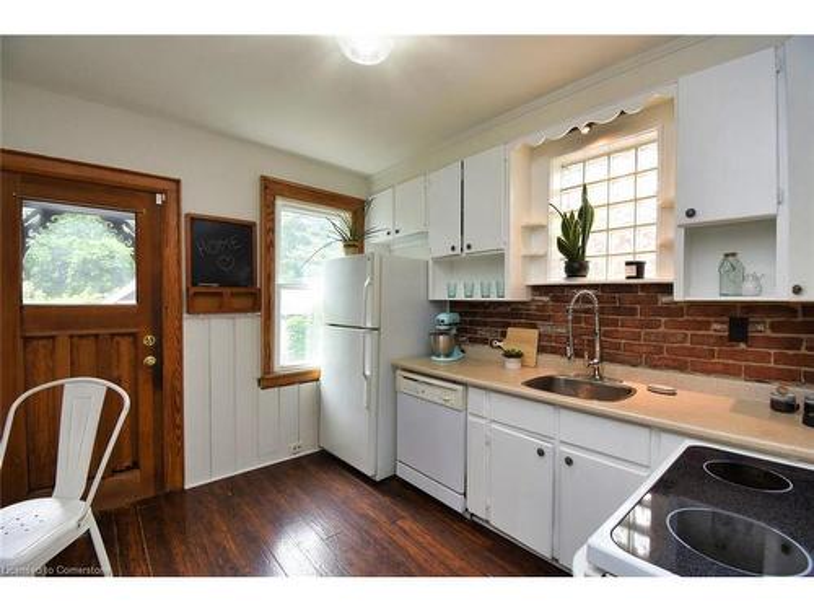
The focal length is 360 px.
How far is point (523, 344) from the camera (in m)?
2.365
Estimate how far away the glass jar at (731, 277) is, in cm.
155.6
